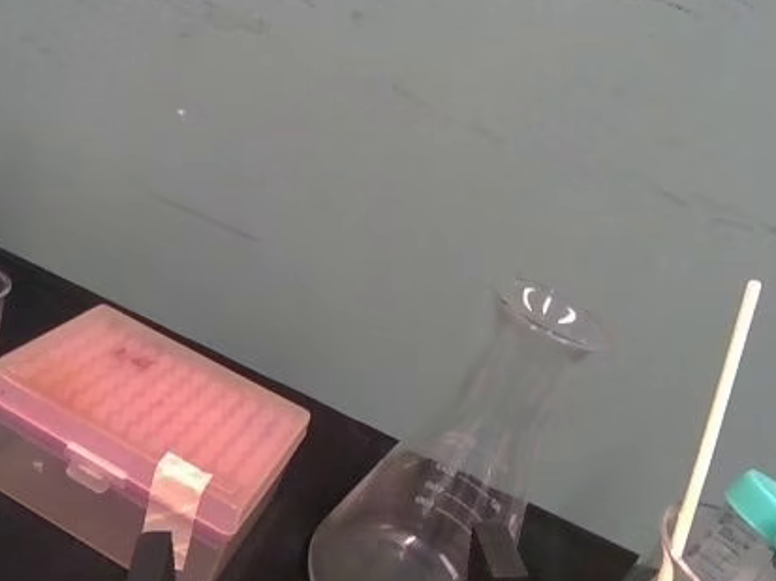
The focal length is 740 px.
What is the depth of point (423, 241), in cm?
65.9
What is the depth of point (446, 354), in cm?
68.5
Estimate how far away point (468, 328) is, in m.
0.67
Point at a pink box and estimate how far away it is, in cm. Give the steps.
Pixel: (104, 395)
Endpoints: (70, 533), (180, 345)
Size in the image = √((180 - 70)² + (533 - 345)²) = 218 px
Physical size ≈ 9.4 cm
Distance from the camera = focal length · physical size / size in the image = 740 · 9.4 / 218 = 31.9 cm
